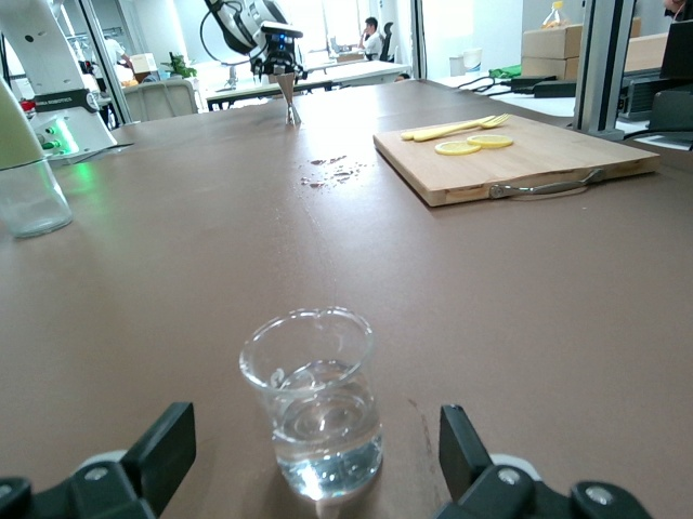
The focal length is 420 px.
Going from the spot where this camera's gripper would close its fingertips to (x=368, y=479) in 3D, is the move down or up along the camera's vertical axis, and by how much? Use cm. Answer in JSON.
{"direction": "down", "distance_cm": 2.6}

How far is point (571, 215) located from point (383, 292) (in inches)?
7.51

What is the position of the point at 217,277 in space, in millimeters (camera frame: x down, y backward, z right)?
(13, -342, -108)

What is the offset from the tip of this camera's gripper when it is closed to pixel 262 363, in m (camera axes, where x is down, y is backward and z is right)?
(-0.012, -0.030, -0.029)

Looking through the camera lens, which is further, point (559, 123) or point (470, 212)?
point (559, 123)

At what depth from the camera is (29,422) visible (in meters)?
0.218

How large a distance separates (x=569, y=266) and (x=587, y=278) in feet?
0.057

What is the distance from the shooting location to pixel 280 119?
115.2 cm

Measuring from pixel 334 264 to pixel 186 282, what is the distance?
0.121m

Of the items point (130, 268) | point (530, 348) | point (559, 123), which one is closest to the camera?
point (530, 348)

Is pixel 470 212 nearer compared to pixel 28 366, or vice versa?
pixel 28 366

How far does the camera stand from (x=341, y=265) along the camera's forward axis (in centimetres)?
33.1

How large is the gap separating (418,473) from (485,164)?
14.75 inches

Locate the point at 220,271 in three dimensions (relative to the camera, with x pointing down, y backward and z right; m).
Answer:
(0.009, -0.350, -0.108)

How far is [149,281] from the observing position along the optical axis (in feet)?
1.150

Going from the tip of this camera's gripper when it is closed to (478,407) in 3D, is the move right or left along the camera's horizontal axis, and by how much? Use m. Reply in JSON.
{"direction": "right", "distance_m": 0.069}

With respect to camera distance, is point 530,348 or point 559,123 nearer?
point 530,348

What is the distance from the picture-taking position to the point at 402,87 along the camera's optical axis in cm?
148.6

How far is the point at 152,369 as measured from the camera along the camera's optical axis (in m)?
0.245

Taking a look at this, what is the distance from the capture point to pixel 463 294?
27.2cm

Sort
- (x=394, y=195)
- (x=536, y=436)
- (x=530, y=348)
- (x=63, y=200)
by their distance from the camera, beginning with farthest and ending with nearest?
(x=63, y=200)
(x=394, y=195)
(x=530, y=348)
(x=536, y=436)

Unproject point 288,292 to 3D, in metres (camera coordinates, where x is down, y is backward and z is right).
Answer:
(0.023, -0.305, -0.044)

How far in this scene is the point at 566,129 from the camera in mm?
605

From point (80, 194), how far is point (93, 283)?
40.3 centimetres

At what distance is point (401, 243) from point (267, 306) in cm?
12.5

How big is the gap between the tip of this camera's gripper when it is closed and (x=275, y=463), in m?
0.036

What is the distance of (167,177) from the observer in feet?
2.259
